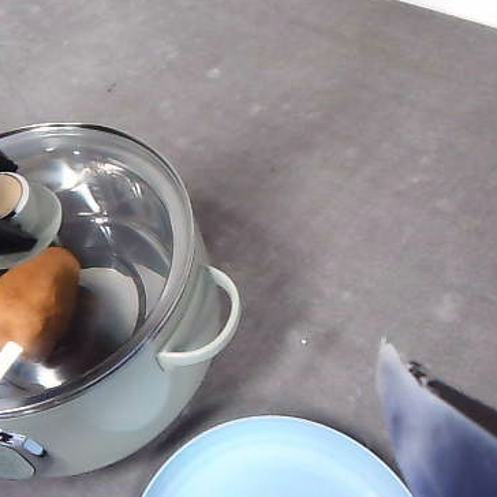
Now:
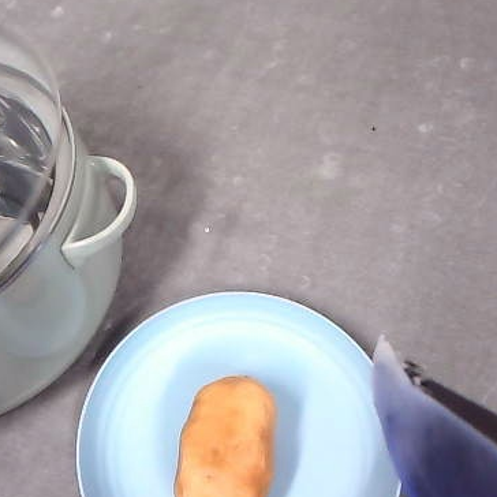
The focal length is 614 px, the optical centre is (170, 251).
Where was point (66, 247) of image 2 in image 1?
[161, 355]
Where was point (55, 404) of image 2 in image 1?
[118, 476]
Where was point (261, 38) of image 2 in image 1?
[409, 148]
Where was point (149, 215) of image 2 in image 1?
[250, 309]
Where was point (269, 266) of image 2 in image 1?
[357, 399]
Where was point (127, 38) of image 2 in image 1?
[274, 116]
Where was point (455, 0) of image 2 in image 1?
out of view
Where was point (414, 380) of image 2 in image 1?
on the gripper
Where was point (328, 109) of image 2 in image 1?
[461, 244]
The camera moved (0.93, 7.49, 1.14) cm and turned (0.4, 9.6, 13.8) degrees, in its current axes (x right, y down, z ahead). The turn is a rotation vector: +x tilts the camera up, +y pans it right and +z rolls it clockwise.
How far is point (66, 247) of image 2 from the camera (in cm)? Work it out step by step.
Same point in image 1: (161, 355)
Lens distortion: small
Corrected for the turn = (161, 355) rotated by (-0.4, -9.6, -13.8) degrees = (84, 372)
Parallax in y = 372 − 247 = 125 px
Pixels from centre = 372 − 251 = 121 px
Depth = (focal length × move down − pixels from centre × move ahead) ÷ parallax = (614 × 7.49 − 121 × 1.14) ÷ 125 = (4598.86 − 137.94) ÷ 125 = 4460.92 ÷ 125 = 35.7 cm
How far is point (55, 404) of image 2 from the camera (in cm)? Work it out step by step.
Same point in image 1: (118, 476)
Lens distortion: small
Corrected for the turn = (118, 476) rotated by (-0.4, -9.6, -13.8) degrees = (71, 504)
Parallax in y = 504 − 404 = 100 px
Pixels from centre = 504 − 251 = 253 px
Depth = (focal length × move down − pixels from centre × move ahead) ÷ parallax = (614 × 7.49 − 253 × 1.14) ÷ 100 = (4598.86 − 288.42) ÷ 100 = 4310.44 ÷ 100 = 43.1 cm
